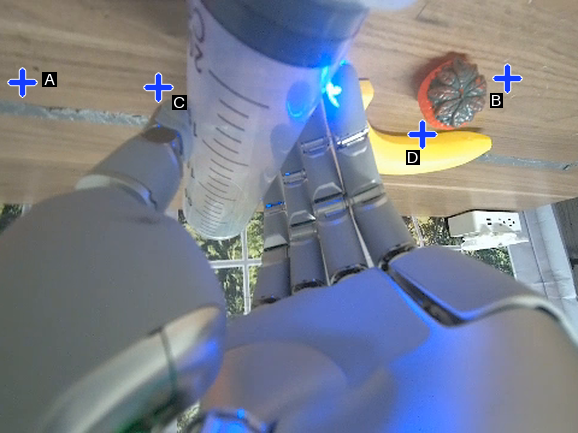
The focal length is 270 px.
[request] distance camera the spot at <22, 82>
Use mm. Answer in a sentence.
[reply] I'd say 193 mm.
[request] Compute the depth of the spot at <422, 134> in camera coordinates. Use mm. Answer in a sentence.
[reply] That's 273 mm.
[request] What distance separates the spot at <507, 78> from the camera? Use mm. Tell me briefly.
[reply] 203 mm or so.
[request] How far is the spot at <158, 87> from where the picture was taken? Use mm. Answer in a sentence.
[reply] That's 201 mm.
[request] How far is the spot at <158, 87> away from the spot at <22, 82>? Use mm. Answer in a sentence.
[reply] It's about 89 mm.
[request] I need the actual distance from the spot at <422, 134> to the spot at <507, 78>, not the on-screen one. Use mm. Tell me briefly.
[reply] approx 78 mm
